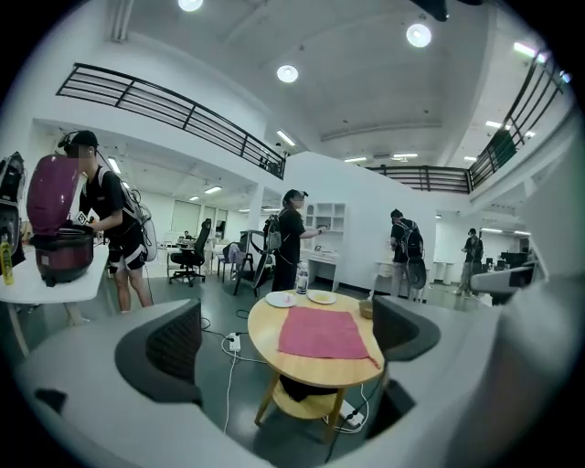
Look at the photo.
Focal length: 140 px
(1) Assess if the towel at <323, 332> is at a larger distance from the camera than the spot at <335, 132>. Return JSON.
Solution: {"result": false}
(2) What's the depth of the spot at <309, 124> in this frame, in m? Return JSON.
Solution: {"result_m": 4.80}
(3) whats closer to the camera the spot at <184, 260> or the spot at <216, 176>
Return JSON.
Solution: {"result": "spot at <184, 260>"}
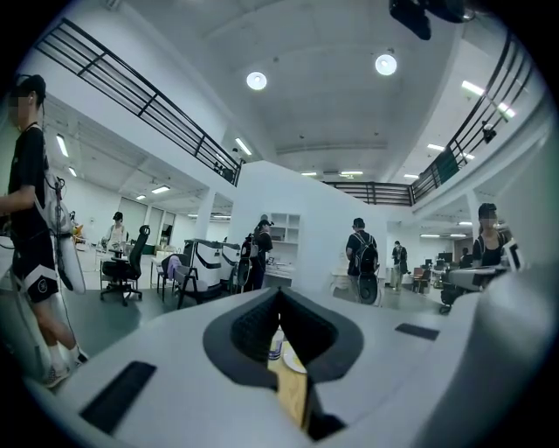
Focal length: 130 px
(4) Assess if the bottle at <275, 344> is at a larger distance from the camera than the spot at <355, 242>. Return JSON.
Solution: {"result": false}
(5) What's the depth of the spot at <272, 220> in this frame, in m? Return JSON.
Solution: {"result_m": 3.06}
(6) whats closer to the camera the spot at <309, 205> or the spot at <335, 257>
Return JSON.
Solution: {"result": "spot at <335, 257>"}
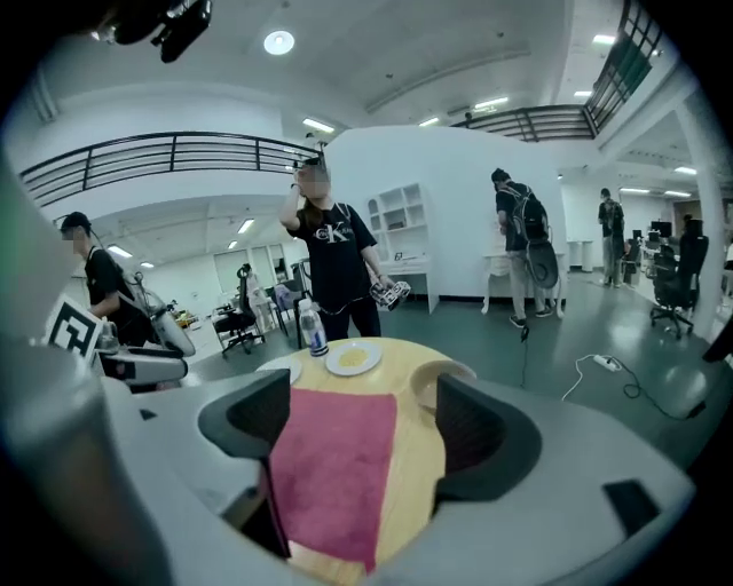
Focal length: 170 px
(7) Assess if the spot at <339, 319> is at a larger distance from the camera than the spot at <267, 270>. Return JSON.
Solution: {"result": false}
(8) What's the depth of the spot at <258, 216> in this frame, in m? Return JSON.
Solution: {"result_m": 3.53}
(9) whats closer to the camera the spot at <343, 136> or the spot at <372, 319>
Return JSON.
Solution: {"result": "spot at <372, 319>"}
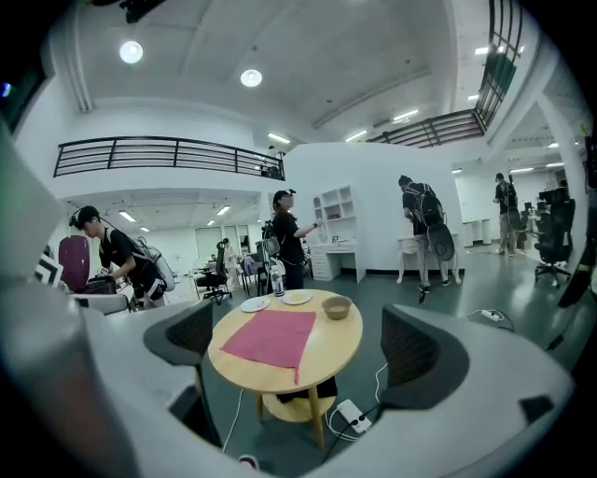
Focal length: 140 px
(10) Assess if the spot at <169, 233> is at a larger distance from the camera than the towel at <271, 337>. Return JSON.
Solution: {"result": true}
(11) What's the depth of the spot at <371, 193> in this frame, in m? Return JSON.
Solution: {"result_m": 2.54}
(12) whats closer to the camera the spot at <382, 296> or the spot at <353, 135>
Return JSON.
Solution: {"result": "spot at <382, 296>"}
